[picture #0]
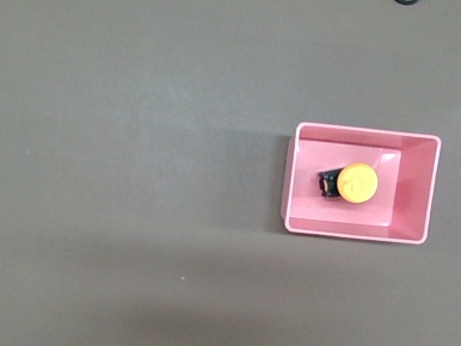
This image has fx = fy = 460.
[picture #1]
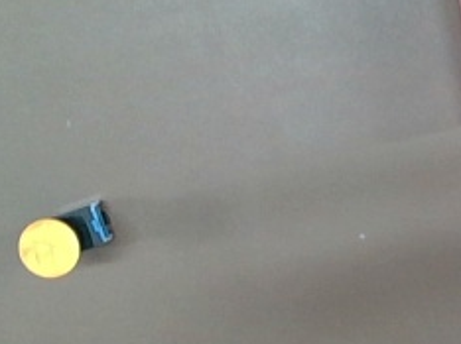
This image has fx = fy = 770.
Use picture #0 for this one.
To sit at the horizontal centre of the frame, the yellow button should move left.
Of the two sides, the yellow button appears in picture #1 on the left.
